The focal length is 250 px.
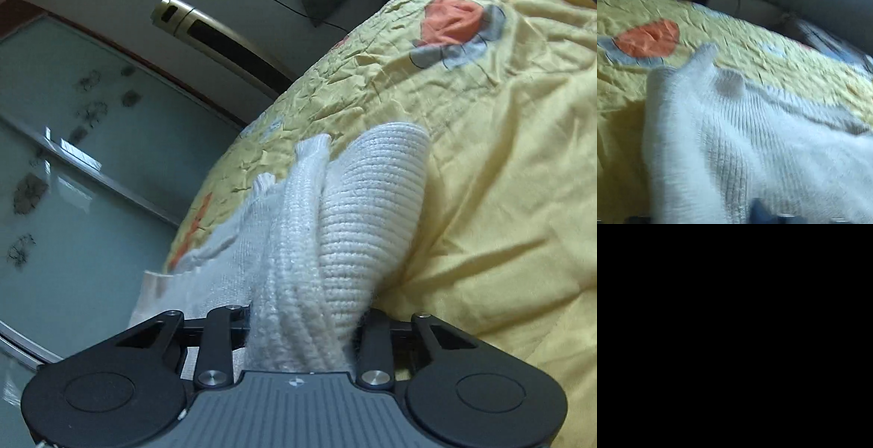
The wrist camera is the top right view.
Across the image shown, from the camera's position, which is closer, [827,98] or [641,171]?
[641,171]

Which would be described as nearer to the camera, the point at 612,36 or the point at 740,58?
the point at 612,36

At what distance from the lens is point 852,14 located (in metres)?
1.487

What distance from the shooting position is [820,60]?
677mm

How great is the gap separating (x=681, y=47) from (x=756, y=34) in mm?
301

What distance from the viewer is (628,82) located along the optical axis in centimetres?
24.7

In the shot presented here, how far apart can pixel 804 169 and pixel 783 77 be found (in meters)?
0.275

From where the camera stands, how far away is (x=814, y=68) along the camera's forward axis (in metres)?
0.580

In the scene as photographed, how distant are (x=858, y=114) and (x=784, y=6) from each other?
1.149 metres

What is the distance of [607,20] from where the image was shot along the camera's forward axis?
35.6 centimetres

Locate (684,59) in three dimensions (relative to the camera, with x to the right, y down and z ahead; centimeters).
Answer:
(-7.0, -7.5, 33.8)

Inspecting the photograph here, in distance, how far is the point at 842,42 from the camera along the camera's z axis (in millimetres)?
1460

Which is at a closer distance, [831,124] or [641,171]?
[641,171]

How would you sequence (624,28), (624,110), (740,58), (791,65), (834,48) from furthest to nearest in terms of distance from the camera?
(834,48), (791,65), (740,58), (624,28), (624,110)

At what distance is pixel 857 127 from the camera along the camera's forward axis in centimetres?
34.6

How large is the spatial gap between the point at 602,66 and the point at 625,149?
12.6 cm

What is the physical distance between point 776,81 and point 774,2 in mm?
1162

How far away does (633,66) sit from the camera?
0.888 ft

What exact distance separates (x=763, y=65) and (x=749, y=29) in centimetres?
23.2

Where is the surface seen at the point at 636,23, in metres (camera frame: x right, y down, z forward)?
(-0.168, -0.161, 0.392)

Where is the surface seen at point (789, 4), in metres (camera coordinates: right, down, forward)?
(0.344, -0.677, 1.403)

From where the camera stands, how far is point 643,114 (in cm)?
21.8

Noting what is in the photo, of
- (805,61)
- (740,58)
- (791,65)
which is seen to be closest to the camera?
(740,58)
